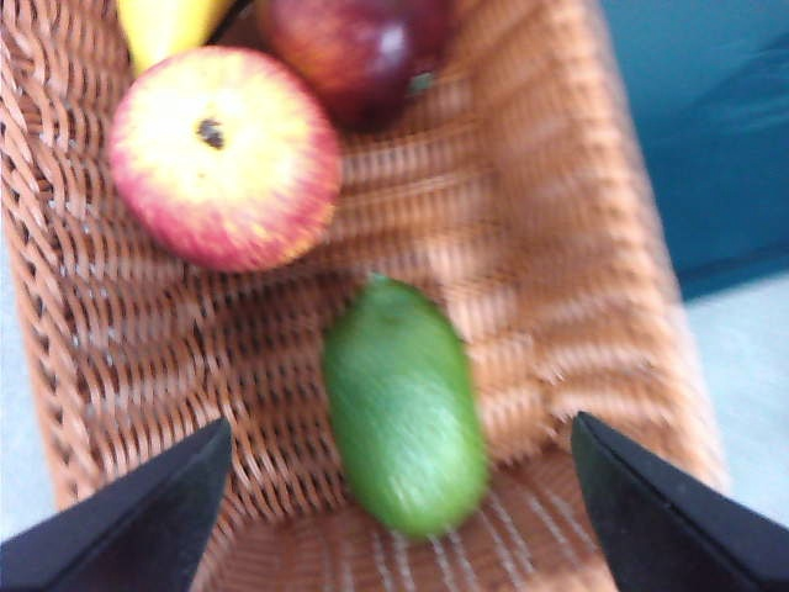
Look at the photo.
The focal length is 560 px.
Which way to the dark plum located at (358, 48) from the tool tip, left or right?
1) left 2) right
1)
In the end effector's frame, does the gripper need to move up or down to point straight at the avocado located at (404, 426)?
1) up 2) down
2)
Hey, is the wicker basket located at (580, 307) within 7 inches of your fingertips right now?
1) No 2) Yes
2)
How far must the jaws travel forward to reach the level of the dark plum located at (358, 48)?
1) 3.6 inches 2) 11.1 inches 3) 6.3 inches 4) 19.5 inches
1)
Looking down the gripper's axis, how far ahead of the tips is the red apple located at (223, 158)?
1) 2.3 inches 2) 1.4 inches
1)
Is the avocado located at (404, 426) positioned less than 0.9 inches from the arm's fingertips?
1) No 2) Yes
1)
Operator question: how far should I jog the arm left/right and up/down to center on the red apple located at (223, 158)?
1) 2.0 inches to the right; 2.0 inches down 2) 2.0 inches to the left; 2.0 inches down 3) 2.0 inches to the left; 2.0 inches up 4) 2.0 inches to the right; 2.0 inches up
3)
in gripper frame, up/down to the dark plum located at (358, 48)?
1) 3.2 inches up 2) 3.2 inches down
1)
